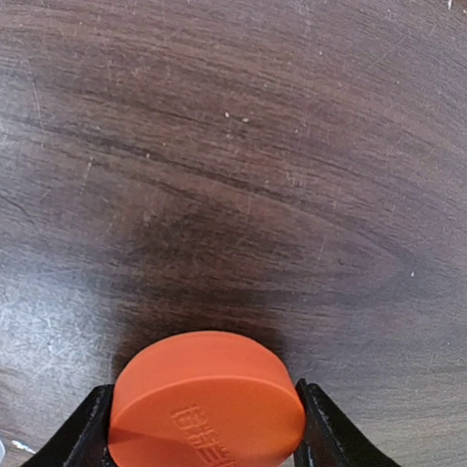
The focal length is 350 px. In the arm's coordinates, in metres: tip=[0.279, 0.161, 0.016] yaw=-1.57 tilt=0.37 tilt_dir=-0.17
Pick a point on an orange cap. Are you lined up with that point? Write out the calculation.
Orange cap: pixel (203, 399)
Going straight down, the gripper lands at: (207, 404)
Error right in the picture: about -0.002 m
Error up in the picture: about 0.015 m
Picture right, in the arm's axes = (cos(yaw), sin(yaw)) = (cos(-1.57), sin(-1.57)) = (0.001, -1.000)
Picture up, in the arm's axes = (-sin(yaw), cos(yaw)) = (1.000, 0.001)
Move = error right * picture right + error up * picture up = -0.002 * (0.001, -1.000) + 0.015 * (1.000, 0.001) = (0.015, 0.002) m
Goal = tip + move = (0.279, 0.161) + (0.015, 0.002) = (0.294, 0.163) m
Length of the move = sqrt(0.015^2 + 0.002^2) = 0.015 m
Lined up (within 0.02 m)? 0.015 < 0.02, so yes
